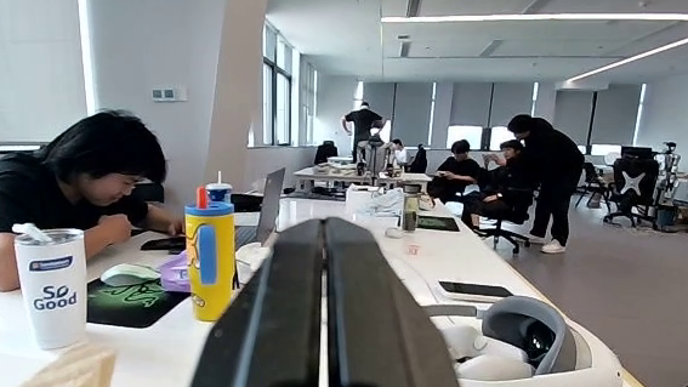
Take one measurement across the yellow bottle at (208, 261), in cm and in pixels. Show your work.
Physical size: about 7.8 cm
Edge pixels: (189, 262), (235, 260)
Apparent size = sqrt((235 - 189)^2 + (262 - 260)^2) = 46 px
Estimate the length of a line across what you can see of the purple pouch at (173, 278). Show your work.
Physical size: about 6.8 cm
Edge pixels: (172, 258), (175, 291)
Apparent size = sqrt((175 - 172)^2 + (291 - 258)^2) = 33 px
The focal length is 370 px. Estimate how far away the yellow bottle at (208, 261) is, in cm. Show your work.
Distance from the camera = focal length * physical size / apparent size = 370 * 7.8 / 46 = 62.7 cm
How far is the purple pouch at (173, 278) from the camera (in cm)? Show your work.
Distance from the camera = focal length * physical size / apparent size = 370 * 6.8 / 33 = 76.2 cm
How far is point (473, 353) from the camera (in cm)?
52.6
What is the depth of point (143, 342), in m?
0.58
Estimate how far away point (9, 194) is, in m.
0.84
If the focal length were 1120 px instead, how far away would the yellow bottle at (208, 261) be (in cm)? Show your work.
Distance from the camera = focal length * physical size / apparent size = 1120 * 7.8 / 46 = 189.9 cm
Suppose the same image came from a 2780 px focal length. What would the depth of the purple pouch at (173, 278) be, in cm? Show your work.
Distance from the camera = focal length * physical size / apparent size = 2780 * 6.8 / 33 = 572.8 cm
